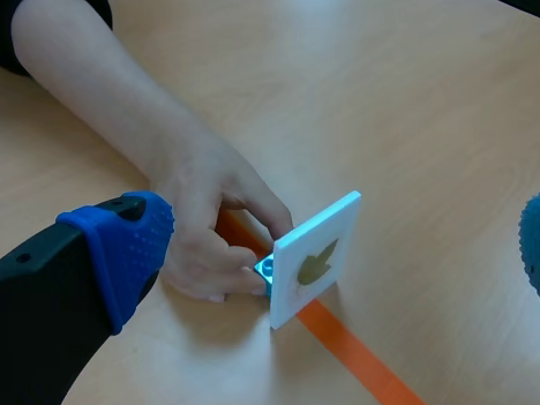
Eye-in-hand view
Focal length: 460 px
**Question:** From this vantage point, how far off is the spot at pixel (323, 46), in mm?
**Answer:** 541 millimetres.

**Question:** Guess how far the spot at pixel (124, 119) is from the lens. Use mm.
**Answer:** 343 millimetres.

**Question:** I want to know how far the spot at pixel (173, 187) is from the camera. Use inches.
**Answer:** 11.9 inches.

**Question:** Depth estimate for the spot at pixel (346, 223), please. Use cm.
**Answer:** 27.4 centimetres.

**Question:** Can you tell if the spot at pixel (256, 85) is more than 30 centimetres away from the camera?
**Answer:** Yes.

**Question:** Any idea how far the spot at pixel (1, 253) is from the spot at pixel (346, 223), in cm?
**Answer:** 24.2 centimetres.

